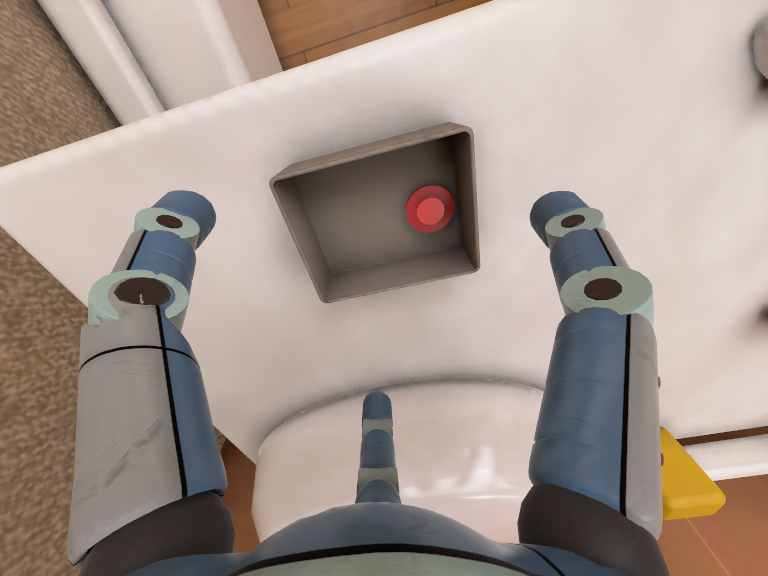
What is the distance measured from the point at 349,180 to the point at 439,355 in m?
0.241

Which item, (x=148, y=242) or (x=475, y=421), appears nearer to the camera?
(x=148, y=242)

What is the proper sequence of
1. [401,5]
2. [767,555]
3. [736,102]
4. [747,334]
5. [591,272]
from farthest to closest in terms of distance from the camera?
1. [401,5]
2. [767,555]
3. [747,334]
4. [736,102]
5. [591,272]

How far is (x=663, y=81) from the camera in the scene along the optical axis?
0.209 m

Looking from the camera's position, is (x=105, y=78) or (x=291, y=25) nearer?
(x=105, y=78)

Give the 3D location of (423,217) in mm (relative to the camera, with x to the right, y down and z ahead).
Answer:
(35, -62, 247)

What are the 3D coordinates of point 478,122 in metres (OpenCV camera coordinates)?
(0.074, -0.130, 0.220)

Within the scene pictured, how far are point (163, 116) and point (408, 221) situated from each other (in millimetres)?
211

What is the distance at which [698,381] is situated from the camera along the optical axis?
407mm

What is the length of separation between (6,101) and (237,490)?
2.923ft

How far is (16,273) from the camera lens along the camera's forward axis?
38.3 cm

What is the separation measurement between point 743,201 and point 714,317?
15.5 centimetres

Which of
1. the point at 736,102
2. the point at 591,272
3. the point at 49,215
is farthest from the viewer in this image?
the point at 49,215

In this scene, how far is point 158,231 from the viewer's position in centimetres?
8.2

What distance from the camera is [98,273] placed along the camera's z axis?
0.936 feet

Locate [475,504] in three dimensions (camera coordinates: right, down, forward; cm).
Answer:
(9.8, 23.1, 29.9)

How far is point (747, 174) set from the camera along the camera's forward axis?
9.74 inches

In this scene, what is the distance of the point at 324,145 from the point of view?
22.6cm

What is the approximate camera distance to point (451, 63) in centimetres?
20.0

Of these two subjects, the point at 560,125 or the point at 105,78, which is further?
the point at 105,78

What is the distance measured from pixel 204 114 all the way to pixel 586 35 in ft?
0.918

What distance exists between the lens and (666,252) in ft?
0.946

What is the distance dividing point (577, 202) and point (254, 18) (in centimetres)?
96.7
